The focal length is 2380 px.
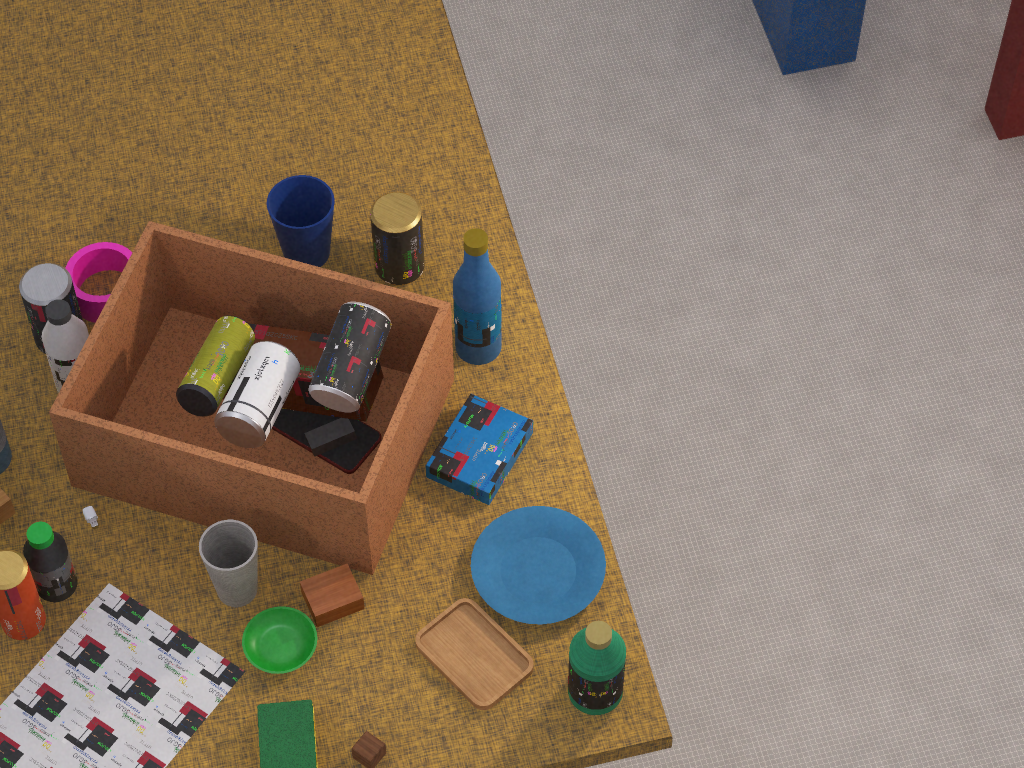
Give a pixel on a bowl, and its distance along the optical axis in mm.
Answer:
(279,640), 2843 mm

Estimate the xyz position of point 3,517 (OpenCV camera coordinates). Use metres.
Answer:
(-0.626, 0.164, 2.932)

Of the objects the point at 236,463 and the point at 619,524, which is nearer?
the point at 236,463

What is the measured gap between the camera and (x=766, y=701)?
384.6 centimetres

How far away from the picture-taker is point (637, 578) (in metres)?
3.972

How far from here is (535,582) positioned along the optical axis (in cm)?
288.5

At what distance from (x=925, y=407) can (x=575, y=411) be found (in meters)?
0.611

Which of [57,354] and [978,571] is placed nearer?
[57,354]

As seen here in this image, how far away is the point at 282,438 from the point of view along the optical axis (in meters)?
3.001

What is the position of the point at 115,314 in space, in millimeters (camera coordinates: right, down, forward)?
(-486, -85, 2922)

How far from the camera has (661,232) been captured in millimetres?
4369

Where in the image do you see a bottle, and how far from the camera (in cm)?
(49, 563), 280.4 cm

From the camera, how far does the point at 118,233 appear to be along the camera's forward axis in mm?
3184

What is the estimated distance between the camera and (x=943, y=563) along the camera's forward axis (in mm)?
3986

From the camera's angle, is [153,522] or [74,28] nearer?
[153,522]

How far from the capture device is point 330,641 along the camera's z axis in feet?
9.338

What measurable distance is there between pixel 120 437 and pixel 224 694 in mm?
327

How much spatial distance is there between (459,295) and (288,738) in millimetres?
591

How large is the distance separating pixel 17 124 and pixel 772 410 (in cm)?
148.5
